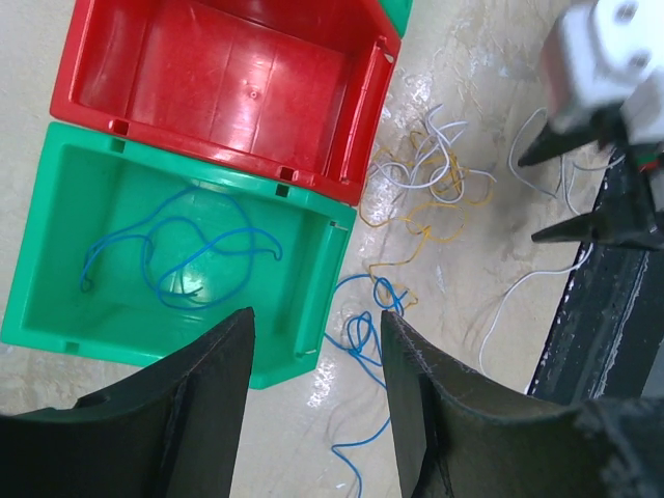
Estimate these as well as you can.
The left/right displacement of the green bin seen at (100, 182) relative to the tool tip is 14.3 centimeters left.
Only counting the approach direction, the green bin seen at (100, 182) is forward of the fingertip plane by 12.5 centimeters.
In the photo, the red plastic bin seen at (268, 88) is found to the left of the gripper.
The along-axis distance from the fingertips to the red plastic bin seen at (268, 88) works out to 20.5 centimeters.
